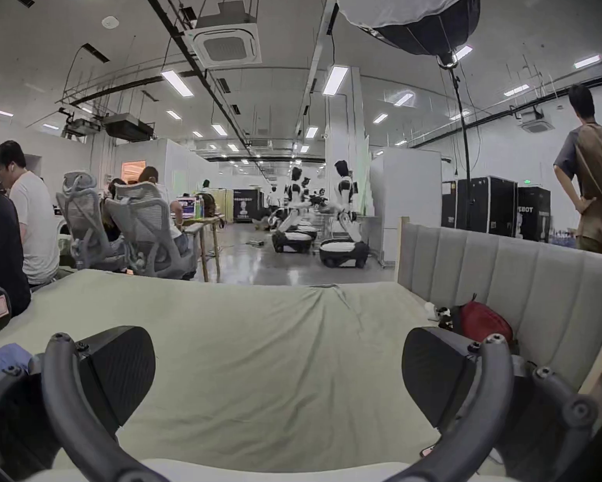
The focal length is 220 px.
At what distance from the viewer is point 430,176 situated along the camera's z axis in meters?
2.922

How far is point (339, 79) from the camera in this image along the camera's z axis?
3.527m

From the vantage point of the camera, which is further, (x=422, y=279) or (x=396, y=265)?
(x=396, y=265)

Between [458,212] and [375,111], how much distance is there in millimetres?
4136

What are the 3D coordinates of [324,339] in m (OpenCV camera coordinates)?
(0.081, 0.325, 0.692)

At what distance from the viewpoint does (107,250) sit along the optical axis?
129.3cm

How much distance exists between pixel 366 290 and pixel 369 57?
5.963 metres

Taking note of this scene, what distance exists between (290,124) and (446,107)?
5.478m

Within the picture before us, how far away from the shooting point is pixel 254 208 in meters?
6.460

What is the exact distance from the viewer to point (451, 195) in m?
3.828

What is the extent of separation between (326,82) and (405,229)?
4.068 meters

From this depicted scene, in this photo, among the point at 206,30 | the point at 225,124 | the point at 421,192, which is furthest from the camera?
the point at 225,124

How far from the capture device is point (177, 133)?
6.025m

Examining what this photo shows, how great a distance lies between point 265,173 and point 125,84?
15.803 feet

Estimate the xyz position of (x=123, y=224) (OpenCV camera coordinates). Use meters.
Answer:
(-1.138, -0.080, 1.127)

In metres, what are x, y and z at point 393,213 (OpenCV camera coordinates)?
(1.366, -0.377, 3.089)

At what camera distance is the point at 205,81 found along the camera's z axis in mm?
3542

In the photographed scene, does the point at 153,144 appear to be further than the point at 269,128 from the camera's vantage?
No

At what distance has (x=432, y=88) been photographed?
5.038 meters

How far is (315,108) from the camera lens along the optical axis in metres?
6.033

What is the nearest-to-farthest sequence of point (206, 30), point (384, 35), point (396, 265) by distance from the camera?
point (384, 35) → point (396, 265) → point (206, 30)

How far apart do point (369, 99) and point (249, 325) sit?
695.6cm

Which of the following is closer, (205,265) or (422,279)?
(422,279)
